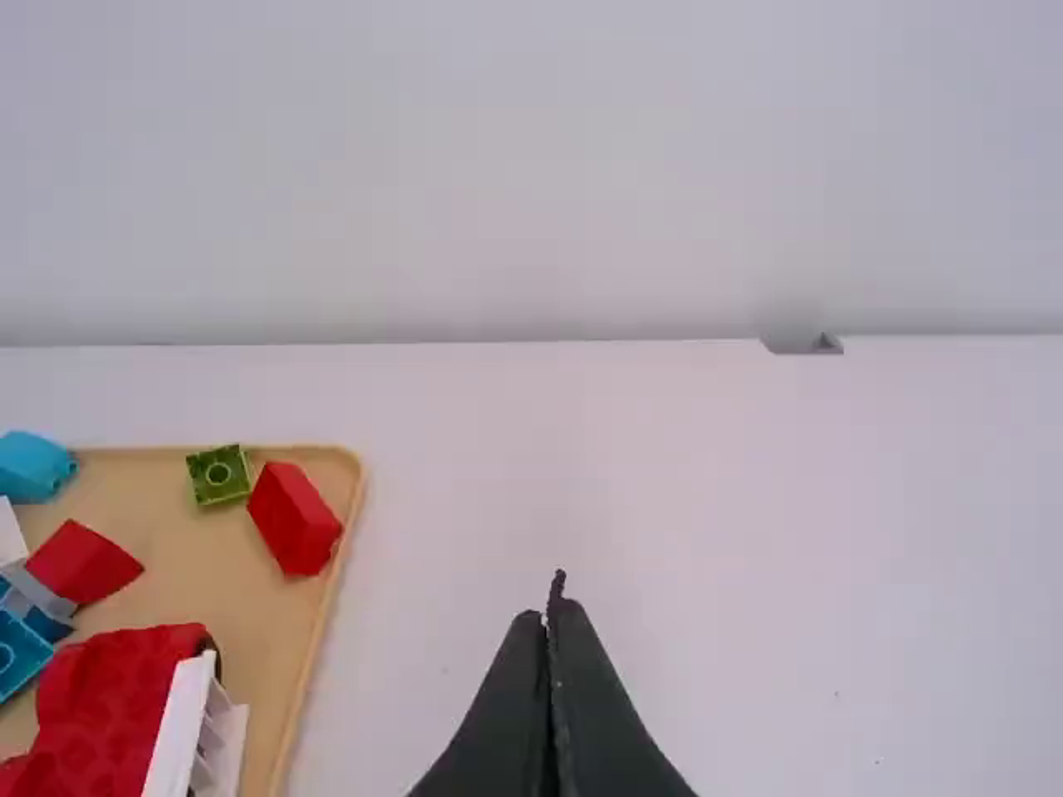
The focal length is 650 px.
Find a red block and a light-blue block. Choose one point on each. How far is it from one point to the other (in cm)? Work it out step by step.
Red block: pixel (301, 530), depth: about 33.0 cm
Light-blue block: pixel (39, 465), depth: about 38.2 cm
Gap in the image plane: about 17.9 cm
Depth gap = 38.2 - 33.0 = 5.2 cm
Total distance = sqrt(gap in the image plane^2 + depth gap^2) = sqrt(17.9^2 + 5.2^2) = 18.6 cm
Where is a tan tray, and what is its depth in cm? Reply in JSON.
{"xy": [211, 573], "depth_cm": 34.0}
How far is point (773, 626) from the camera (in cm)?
31.9
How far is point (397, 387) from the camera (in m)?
0.501
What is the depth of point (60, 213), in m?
0.522
